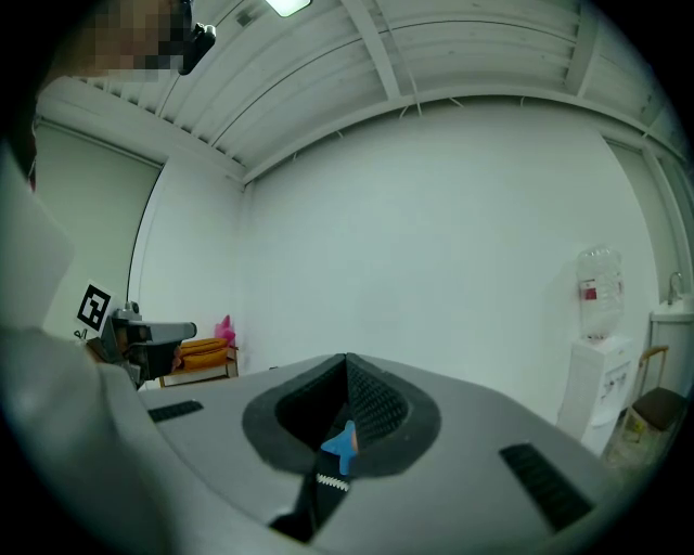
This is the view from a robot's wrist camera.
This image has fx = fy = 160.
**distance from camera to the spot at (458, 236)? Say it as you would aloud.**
seventy-nine centimetres

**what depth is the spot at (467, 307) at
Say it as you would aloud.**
seventy-two centimetres

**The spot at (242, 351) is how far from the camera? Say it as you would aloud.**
one hundred forty-six centimetres

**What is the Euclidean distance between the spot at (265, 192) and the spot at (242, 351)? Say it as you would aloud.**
one hundred seventy-eight centimetres

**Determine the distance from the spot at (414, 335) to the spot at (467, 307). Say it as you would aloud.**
thirty-two centimetres

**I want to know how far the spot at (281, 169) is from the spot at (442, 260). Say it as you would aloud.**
one hundred eighty-six centimetres

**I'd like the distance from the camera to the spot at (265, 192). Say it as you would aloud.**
one hundred sixty-six centimetres

